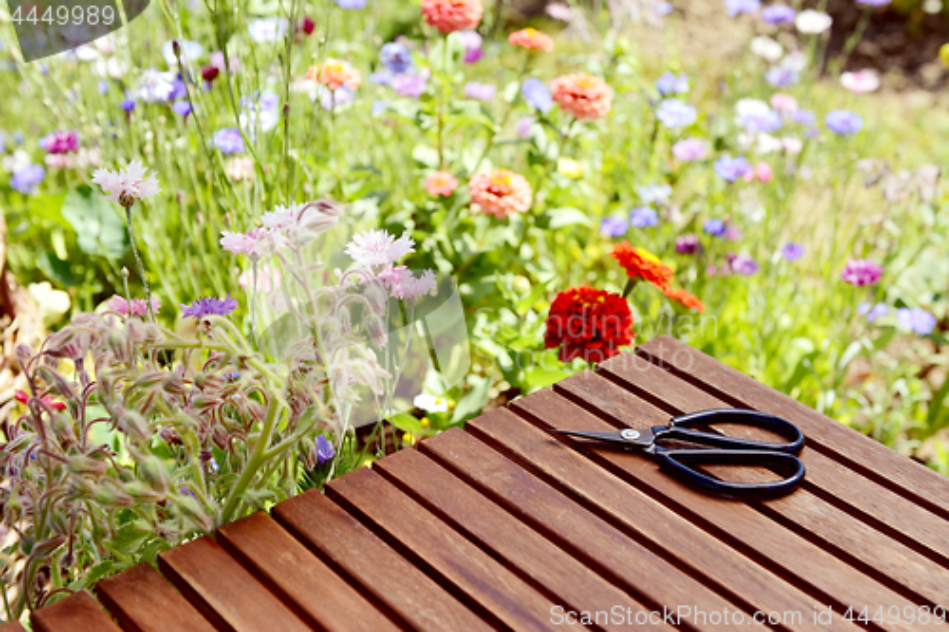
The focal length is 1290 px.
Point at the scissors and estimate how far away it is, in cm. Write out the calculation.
Pixel: (716, 450)
Opposite edges: (551, 431), (803, 464)
Span in pixels = √((803 - 551)² + (464 - 431)²) = 254 px
Real span ≈ 16.1 cm
Depth = focal length · real span / span in pixels = 1290 · 16.1 / 254 = 81.8 cm
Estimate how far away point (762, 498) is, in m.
0.795
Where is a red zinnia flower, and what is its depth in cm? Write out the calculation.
Pixel: (589, 325)
Opposite edges: (547, 329), (631, 321)
Span in pixels = √((631 - 547)² + (329 - 321)²) = 84 px
Real span ≈ 7.0 cm
Depth = focal length · real span / span in pixels = 1290 · 7.0 / 84 = 107.5 cm
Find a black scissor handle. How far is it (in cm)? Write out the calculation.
Pixel: (733, 441)
Opposite edges: (653, 427), (803, 435)
Span in pixels = √((803 - 653)² + (435 - 427)²) = 150 px
Real span ≈ 9.8 cm
Depth = focal length · real span / span in pixels = 1290 · 9.8 / 150 = 84.3 cm
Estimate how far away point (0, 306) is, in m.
1.109
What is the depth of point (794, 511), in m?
0.786
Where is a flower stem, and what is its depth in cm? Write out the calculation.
Pixel: (139, 268)
Opposite edges: (126, 207), (152, 321)
Span in pixels = √((152 - 126)² + (321 - 207)²) = 117 px
Real span ≈ 8.5 cm
Depth = focal length · real span / span in pixels = 1290 · 8.5 / 117 = 93.7 cm
